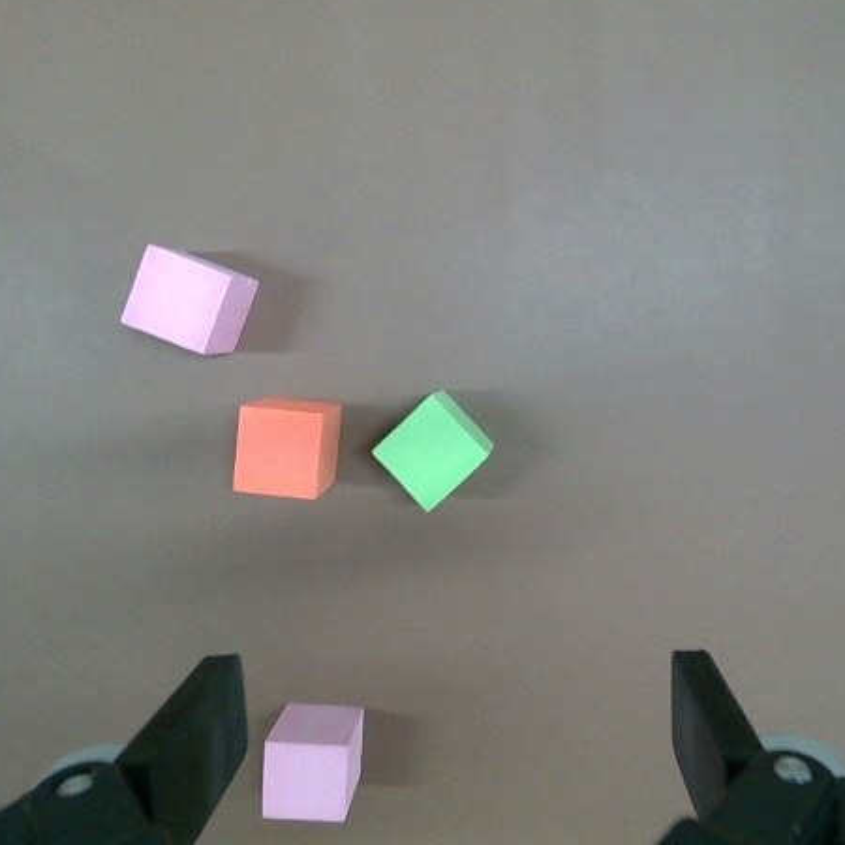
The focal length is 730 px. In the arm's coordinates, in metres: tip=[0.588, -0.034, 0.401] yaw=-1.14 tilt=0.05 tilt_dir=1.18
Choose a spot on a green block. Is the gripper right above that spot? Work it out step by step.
Green block: pixel (432, 453)
Where the gripper would land: (506, 432)
Error right in the image: about -0.050 m
Error up in the image: about -0.007 m
Image right, in the arm's axes = (cos(yaw), sin(yaw)) = (cos(-1.14), sin(-1.14)) = (0.418, -0.909)
Image up, in the arm's axes = (-sin(yaw), cos(yaw)) = (0.909, 0.418)
Move = error right * image right + error up * image up = -0.050 * (0.418, -0.909) + (-0.007) * (0.909, 0.418) = (-0.027, 0.043) m
New position = tip + move = (0.588, -0.034) + (-0.027, 0.043) = (0.561, 0.009) m
Length of the move = sqrt((-0.027)^2 + 0.043^2) = 0.051 m
Lined up (within 0.02 m)? 0.051 >= 0.02, so no
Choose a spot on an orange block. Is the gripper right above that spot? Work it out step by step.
Orange block: pixel (290, 449)
Where the gripper would land: (506, 432)
Error right in the image: about -0.151 m
Error up in the image: about -0.003 m
Image right, in the arm's axes = (cos(yaw), sin(yaw)) = (cos(-1.14), sin(-1.14)) = (0.418, -0.909)
Image up, in the arm's axes = (-sin(yaw), cos(yaw)) = (0.909, 0.418)
Move = error right * image right + error up * image up = -0.151 * (0.418, -0.909) + (-0.003) * (0.909, 0.418) = (-0.066, 0.136) m
New position = tip + move = (0.588, -0.034) + (-0.066, 0.136) = (0.522, 0.102) m
Length of the move = sqrt((-0.066)^2 + 0.136^2) = 0.151 m
Lined up (within 0.02 m)? 0.151 >= 0.02, so no
